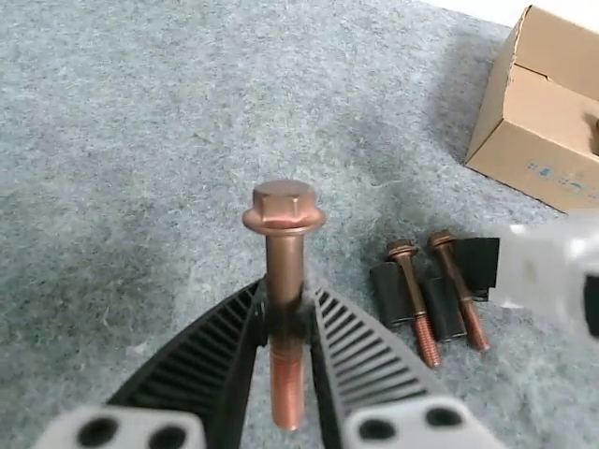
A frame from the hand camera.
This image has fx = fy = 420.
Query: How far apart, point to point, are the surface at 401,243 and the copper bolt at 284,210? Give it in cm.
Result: ~16.6 centimeters
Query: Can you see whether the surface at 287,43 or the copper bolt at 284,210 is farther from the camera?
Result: the surface at 287,43
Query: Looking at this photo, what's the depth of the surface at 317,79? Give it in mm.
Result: ~329 millimeters
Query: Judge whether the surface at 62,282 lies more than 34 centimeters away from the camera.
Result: no
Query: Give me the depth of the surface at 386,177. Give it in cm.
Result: ~29.1 centimeters
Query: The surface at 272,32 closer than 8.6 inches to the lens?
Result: no
